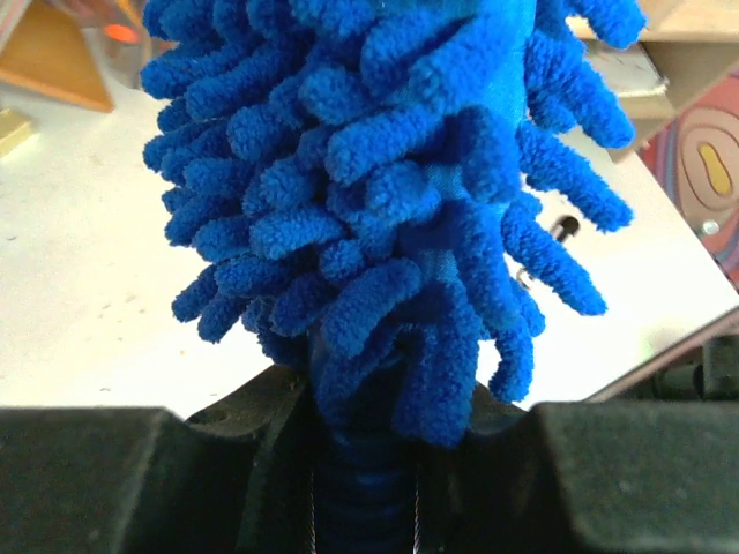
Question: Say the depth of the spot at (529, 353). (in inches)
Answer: 3.3 inches

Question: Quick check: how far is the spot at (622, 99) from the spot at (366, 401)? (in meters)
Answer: 0.672 meters

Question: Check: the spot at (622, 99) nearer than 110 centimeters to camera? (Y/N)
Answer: Y

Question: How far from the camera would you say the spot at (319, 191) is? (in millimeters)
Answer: 81 millimeters

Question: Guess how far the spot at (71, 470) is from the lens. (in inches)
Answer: 1.2 inches

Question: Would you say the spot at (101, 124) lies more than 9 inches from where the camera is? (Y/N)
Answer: Y

